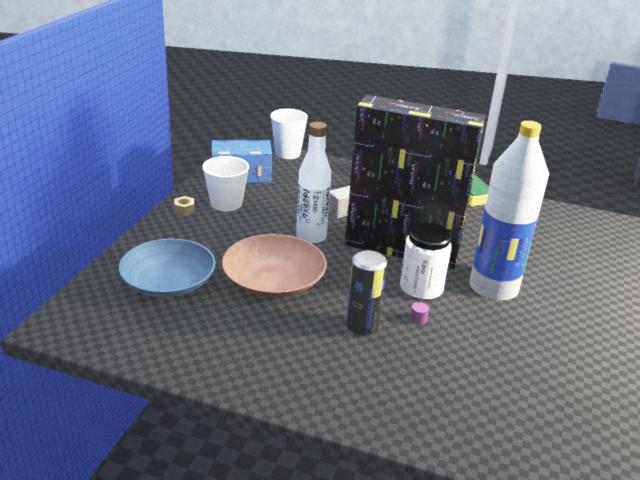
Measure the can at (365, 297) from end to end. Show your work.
Physical size ≈ 14.0 cm
Endpoints: (362, 335), (370, 251)
Apparent size = sqrt((370 - 362)^2 + (335 - 251)^2) = 84 px
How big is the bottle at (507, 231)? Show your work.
Physical size ≈ 31.5 cm
Endpoints: (494, 298), (531, 121)
Apparent size = sqrt((531 - 494)^2 + (298 - 121)^2) = 181 px
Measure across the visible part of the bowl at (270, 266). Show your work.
Physical size ≈ 17.7 cm
Endpoints: (223, 266), (325, 266)
Apparent size = 325 - 223 = 102 px
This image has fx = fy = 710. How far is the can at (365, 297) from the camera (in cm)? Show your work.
Depth = focal length * physical size / apparent size = 710 * 14.0 / 84 = 118.3 cm
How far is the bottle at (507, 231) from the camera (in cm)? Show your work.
Depth = focal length * physical size / apparent size = 710 * 31.5 / 181 = 123.6 cm
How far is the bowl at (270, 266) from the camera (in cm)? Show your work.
Depth = focal length * physical size / apparent size = 710 * 17.7 / 102 = 123.2 cm
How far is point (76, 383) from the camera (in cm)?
167.7
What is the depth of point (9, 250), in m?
1.345
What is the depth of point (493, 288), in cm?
123.4
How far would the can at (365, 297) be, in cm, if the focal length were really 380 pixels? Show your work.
Depth = focal length * physical size / apparent size = 380 * 14.0 / 84 = 63.3 cm
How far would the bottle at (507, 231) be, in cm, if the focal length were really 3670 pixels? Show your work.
Depth = focal length * physical size / apparent size = 3670 * 31.5 / 181 = 638.7 cm
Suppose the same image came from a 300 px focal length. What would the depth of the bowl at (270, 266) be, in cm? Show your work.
Depth = focal length * physical size / apparent size = 300 * 17.7 / 102 = 52.1 cm
